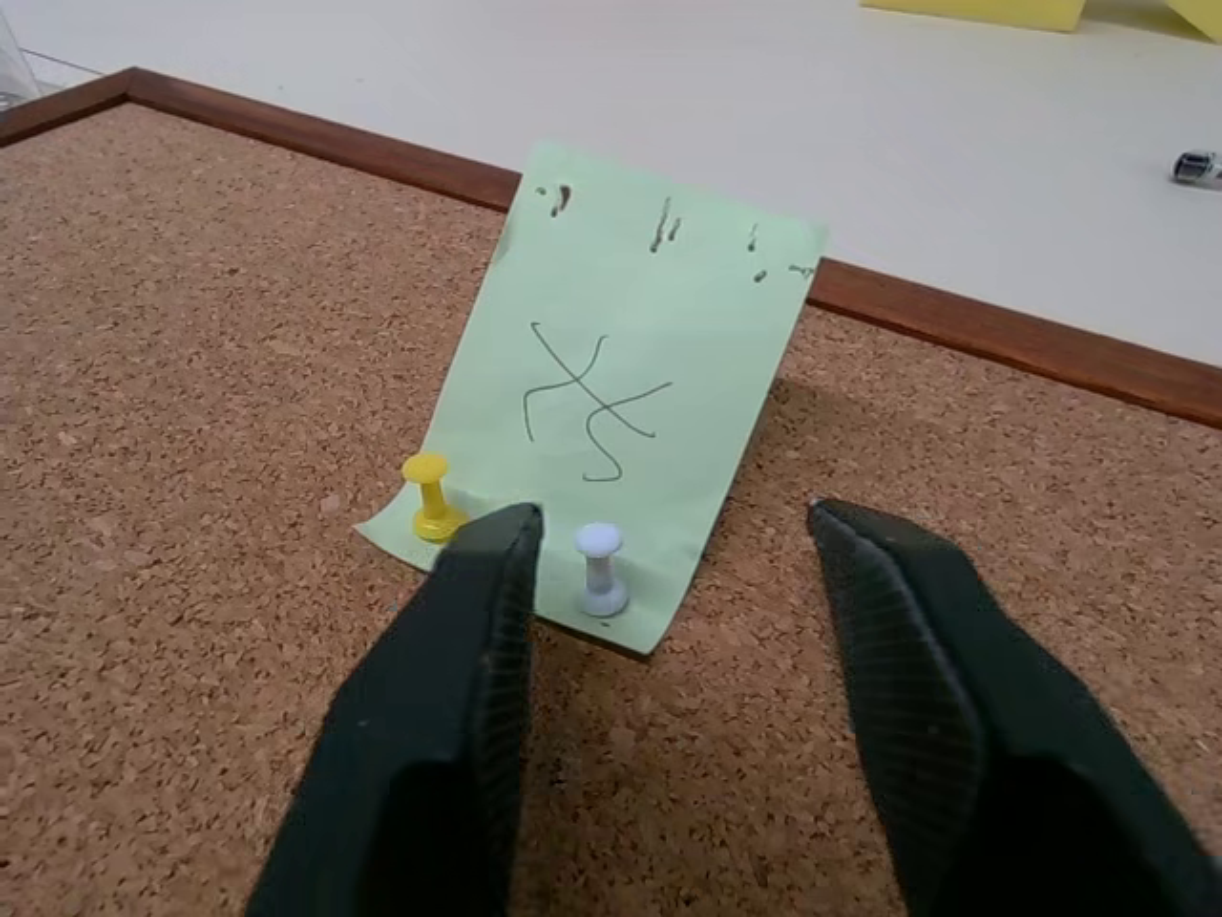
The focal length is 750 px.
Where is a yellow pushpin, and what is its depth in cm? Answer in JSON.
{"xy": [430, 493], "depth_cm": 11.1}
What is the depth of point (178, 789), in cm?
8.9
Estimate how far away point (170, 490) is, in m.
0.123
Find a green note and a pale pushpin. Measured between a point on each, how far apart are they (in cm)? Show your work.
Green note: at (623, 390), depth ≈ 12.0 cm
Pale pushpin: at (598, 566), depth ≈ 10.4 cm
Offset across the image ≈ 2.6 cm
Depth offset = 12.0 - 10.4 = 1.6 cm
Straight-line distance = sqrt(offset across the image^2 + depth offset^2) = sqrt(2.6^2 + 1.6^2) = 3.1 cm
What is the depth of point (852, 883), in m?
0.084
